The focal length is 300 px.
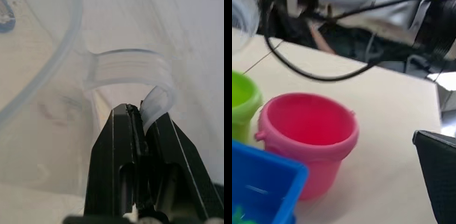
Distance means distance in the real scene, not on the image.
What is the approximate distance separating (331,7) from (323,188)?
21.9cm

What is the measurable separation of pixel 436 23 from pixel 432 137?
0.284 meters

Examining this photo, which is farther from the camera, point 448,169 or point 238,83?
point 238,83

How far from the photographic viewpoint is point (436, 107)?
25.78 inches

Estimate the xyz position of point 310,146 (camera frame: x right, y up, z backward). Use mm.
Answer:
(-37, -37, -307)

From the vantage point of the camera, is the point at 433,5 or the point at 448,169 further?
the point at 433,5

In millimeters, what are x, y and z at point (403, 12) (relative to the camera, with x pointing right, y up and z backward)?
(66, 113, -346)

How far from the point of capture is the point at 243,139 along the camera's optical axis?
35.9cm

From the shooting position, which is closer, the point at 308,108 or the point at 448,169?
the point at 448,169

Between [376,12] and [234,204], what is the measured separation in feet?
0.879

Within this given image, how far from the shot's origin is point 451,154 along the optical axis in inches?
3.23

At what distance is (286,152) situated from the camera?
303mm

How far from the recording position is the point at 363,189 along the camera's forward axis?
39.0 cm

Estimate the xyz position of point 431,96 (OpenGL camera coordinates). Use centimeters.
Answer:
(19.6, 3.6, -69.8)

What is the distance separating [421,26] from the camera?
35.0cm

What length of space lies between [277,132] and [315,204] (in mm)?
106

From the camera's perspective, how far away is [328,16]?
0.365m

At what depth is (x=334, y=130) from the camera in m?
0.388

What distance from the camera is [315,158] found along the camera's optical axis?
0.315m

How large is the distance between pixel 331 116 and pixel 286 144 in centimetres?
10.0
